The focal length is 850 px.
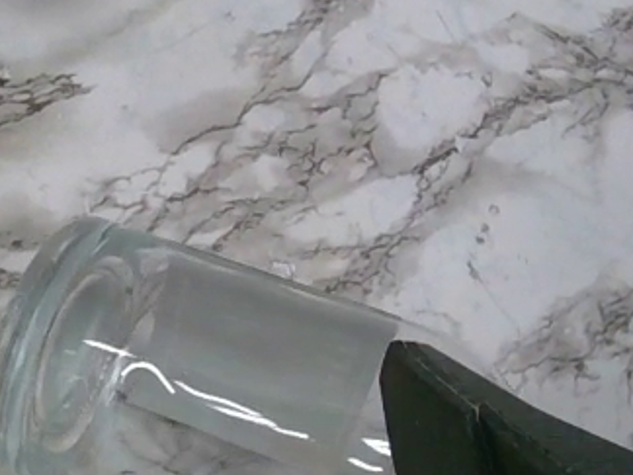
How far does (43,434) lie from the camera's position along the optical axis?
0.309m

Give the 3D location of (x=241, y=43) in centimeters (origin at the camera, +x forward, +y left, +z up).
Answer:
(40.2, 3.7, 9.1)

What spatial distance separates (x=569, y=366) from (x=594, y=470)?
35.4cm

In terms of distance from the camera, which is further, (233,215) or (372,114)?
(372,114)

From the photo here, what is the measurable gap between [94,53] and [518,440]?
311 mm

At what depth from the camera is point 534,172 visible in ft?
1.503

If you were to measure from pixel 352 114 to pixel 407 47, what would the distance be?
0.174 ft

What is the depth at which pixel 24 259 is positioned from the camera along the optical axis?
329 mm

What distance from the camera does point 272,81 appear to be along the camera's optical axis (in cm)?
40.4

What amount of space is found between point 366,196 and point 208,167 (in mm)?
79

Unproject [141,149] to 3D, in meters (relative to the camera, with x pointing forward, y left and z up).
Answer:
(0.365, 0.077, 0.039)

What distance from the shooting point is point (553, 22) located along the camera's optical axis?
494 mm

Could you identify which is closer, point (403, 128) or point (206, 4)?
point (206, 4)

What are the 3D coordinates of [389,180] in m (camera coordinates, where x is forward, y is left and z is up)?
(0.418, -0.033, 0.027)

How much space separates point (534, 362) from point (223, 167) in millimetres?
177

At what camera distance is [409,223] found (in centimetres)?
41.5

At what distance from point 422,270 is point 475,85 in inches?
4.32

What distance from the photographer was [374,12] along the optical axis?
17.40 inches

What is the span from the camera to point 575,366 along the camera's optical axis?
1.427 ft

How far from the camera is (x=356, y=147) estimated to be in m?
0.415
